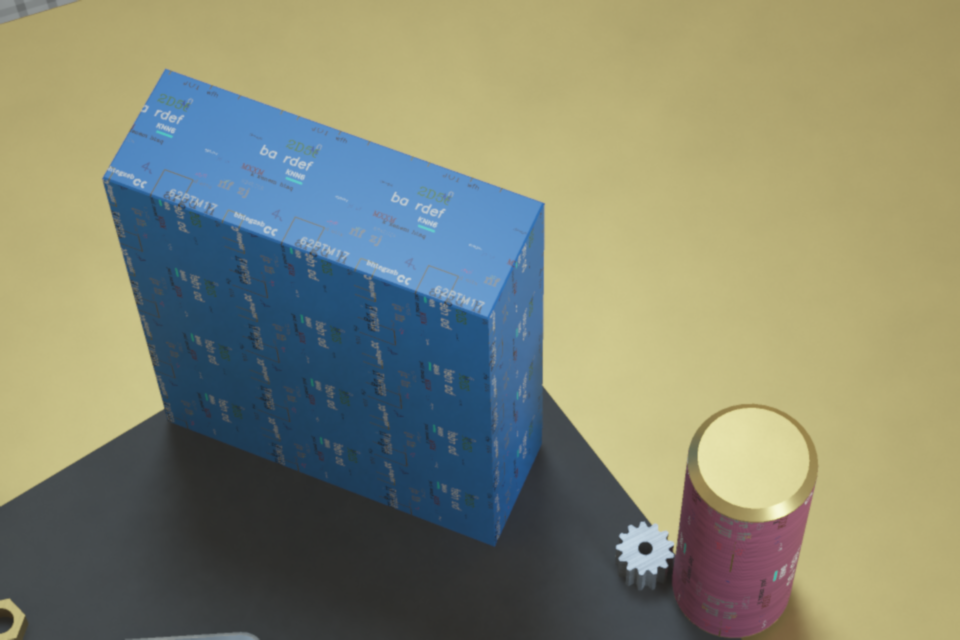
For my depth test, please say which of point (350, 5) and the box located at (335, 302) is the farther object. Point (350, 5).
distance camera the can located at (743, 519) 106 cm.
hey which is further back, point (117, 263) or point (791, 448) Point (117, 263).
What's the depth to the gear located at (644, 556)? 117 cm.
